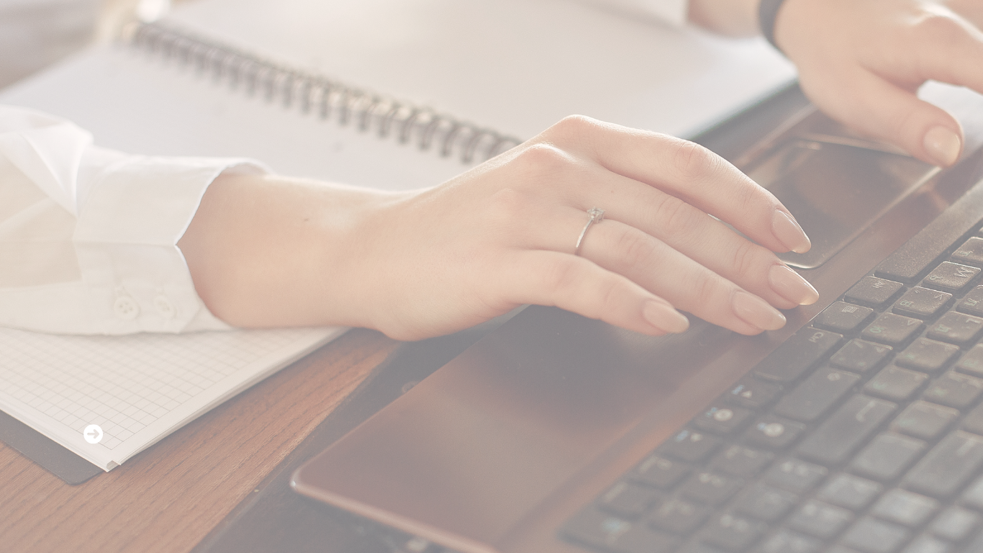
(1) Would you say the white blouse cuff is wider than 1 in? Write 1 for yes and 0 for no.
Solution: 1
(2) What's the camera depth reading for the notebook spiral binding (inches)? Digits only.
Solution: 18.3
(3) I'd like to know the width of the notebook spiral binding. Report lengths in inches. Digits only.
Solution: 0.7
